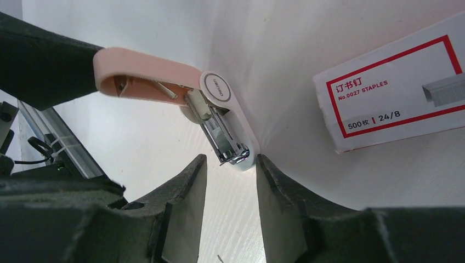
gripper tip distance to the metal magazine at (222, 139) = 0.017 m.
the stapler at (227, 118) ahead of fingertips along the gripper's pointing direction = 0.016 m.
